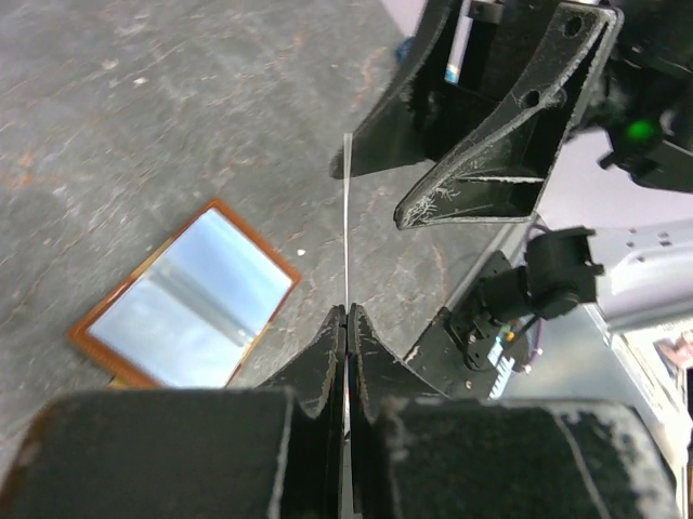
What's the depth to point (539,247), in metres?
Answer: 0.479
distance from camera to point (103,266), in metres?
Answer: 0.292
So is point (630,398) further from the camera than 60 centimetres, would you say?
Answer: yes
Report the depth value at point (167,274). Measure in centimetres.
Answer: 30.8
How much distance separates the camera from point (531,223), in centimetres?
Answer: 75.2
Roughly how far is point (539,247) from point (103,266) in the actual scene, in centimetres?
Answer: 42.8
